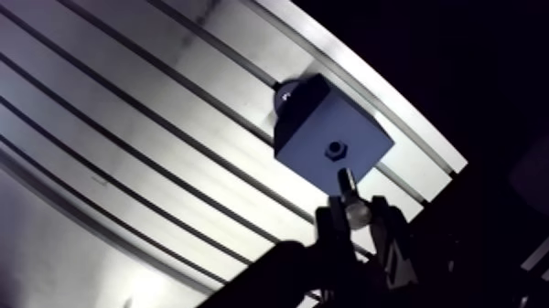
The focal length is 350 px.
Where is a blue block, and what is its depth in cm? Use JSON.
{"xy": [323, 124], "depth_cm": 28.1}
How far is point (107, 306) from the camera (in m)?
0.459
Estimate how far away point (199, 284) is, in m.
0.454
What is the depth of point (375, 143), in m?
0.292
